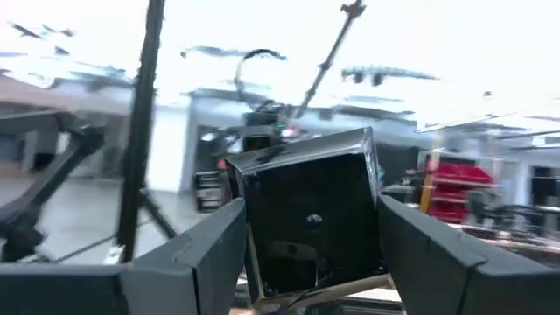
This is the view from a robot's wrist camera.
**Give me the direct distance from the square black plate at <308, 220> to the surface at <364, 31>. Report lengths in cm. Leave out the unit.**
370

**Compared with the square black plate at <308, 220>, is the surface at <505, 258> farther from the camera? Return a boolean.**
false

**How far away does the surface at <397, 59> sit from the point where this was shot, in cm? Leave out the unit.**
359

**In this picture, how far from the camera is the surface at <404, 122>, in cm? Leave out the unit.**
420

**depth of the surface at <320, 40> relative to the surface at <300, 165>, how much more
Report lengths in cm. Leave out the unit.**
348

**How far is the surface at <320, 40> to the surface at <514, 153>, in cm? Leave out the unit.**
330

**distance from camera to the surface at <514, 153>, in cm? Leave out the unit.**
414

